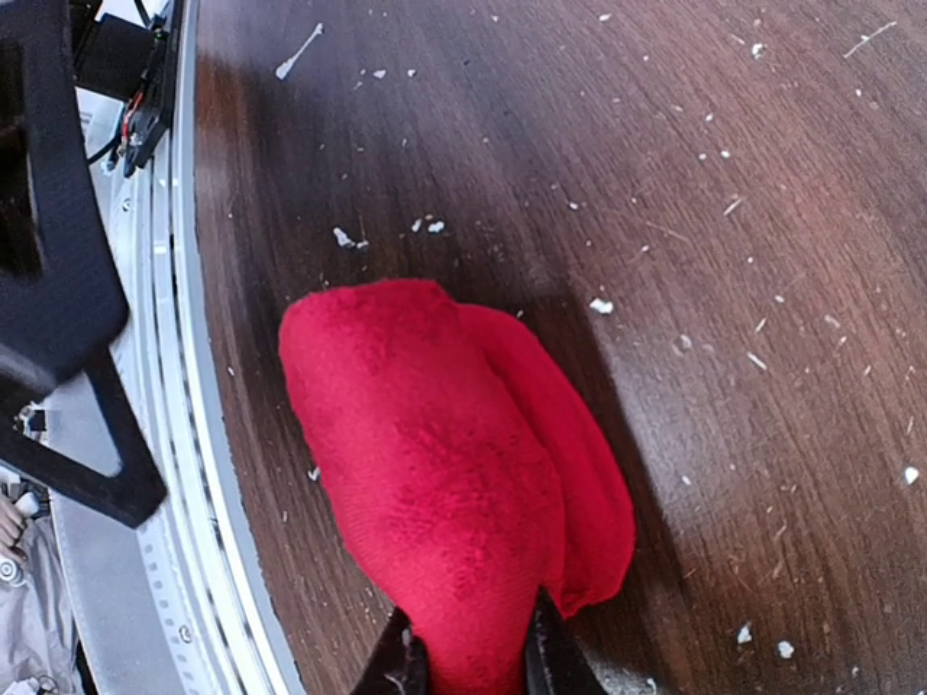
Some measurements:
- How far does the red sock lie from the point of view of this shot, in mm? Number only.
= 74
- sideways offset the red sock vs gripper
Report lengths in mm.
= 1 to the left
